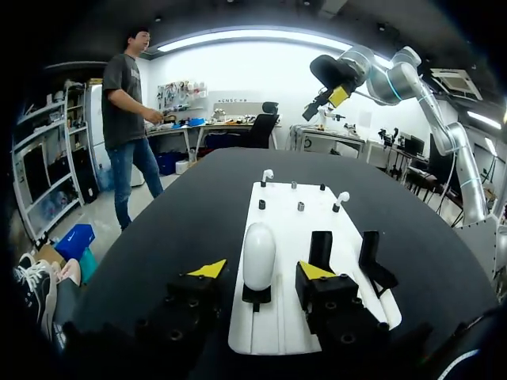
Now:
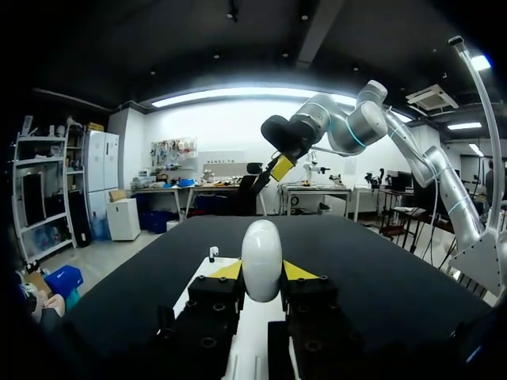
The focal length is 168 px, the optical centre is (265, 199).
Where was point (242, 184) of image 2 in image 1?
[256, 123]
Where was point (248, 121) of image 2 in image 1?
[263, 63]
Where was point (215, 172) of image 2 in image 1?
[226, 111]
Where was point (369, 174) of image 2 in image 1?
[383, 131]
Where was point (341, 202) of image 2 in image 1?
[352, 151]
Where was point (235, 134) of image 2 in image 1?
[249, 74]
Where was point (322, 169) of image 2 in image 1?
[338, 117]
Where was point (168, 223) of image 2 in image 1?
[177, 163]
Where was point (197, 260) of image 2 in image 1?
[245, 186]
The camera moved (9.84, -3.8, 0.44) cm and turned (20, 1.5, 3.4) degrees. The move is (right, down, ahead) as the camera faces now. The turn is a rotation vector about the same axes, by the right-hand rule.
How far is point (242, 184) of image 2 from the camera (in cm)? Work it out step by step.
Same point in image 1: (256, 123)
Lens distortion: too large to triangulate
Estimated depth ≈ 205.0 cm
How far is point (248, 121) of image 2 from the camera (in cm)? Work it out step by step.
Same point in image 1: (263, 63)
Lens distortion: too large to triangulate
Estimated depth ≈ 294.9 cm
